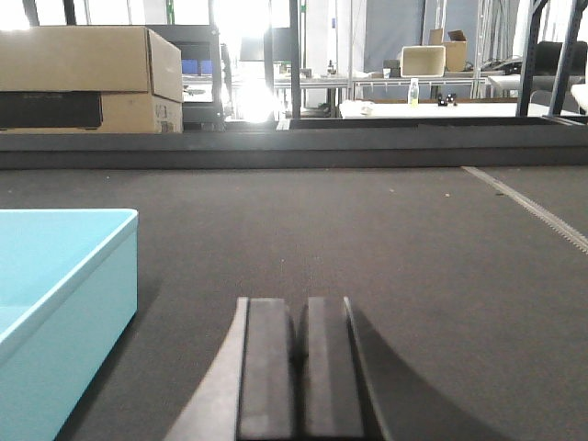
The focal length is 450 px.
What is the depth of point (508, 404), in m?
0.33
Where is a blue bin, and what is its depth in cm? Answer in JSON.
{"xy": [74, 252], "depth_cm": 44.3}
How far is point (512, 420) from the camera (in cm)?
31.5
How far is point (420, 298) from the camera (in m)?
0.47
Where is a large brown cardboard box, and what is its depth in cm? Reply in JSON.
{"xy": [72, 78], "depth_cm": 94.8}
